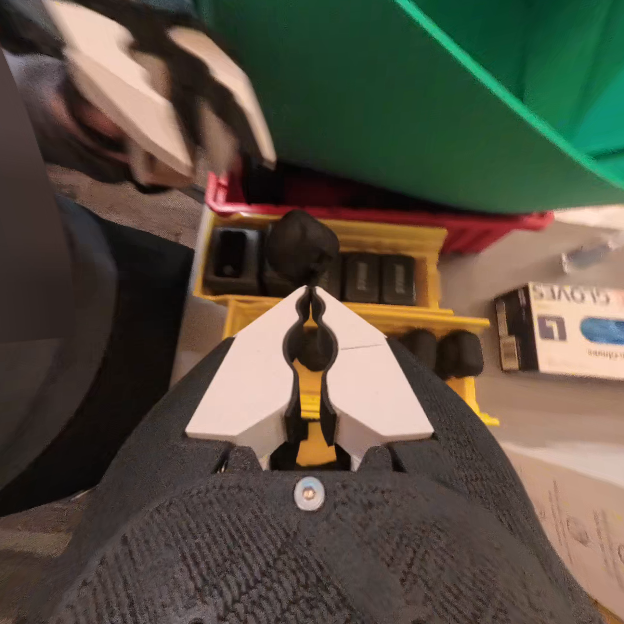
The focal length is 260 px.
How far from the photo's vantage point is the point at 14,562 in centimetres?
92.1

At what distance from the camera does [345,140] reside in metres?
0.24

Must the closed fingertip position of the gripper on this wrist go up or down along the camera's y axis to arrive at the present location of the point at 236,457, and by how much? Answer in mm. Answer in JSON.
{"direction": "down", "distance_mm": 46}

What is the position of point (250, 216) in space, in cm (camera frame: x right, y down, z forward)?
(-7.2, -11.1, 30.5)

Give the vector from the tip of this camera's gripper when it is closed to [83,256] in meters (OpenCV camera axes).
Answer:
(-0.224, -0.041, 0.104)

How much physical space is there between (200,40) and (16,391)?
27.8cm

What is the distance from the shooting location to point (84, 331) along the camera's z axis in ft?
0.82

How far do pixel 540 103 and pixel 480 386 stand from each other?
35.5 centimetres

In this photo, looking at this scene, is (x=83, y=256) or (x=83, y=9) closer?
(x=83, y=9)

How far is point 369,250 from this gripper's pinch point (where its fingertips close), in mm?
224

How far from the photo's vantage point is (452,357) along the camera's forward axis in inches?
11.40

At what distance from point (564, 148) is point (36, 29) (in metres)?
0.27

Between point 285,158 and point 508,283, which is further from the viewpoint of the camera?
point 508,283

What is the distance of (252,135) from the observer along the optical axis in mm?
125

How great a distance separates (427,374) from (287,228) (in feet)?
0.43

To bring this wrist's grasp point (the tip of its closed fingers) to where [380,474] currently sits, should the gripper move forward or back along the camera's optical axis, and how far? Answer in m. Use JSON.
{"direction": "back", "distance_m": 0.100}

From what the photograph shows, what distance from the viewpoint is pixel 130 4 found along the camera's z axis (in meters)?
0.14

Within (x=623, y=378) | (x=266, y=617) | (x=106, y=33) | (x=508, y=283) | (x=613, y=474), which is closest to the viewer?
(x=266, y=617)

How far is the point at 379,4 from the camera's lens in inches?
4.85

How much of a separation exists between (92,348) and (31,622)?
28.1 cm

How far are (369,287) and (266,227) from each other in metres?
0.14

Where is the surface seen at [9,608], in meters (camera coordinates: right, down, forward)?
(-1.026, 1.005, 0.888)

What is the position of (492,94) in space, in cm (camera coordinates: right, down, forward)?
(9.8, -11.9, 14.2)

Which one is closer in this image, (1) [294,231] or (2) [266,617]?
(2) [266,617]

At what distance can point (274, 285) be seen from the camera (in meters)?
0.29

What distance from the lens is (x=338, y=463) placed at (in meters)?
0.30

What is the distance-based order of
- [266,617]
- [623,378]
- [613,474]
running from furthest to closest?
[623,378]
[613,474]
[266,617]
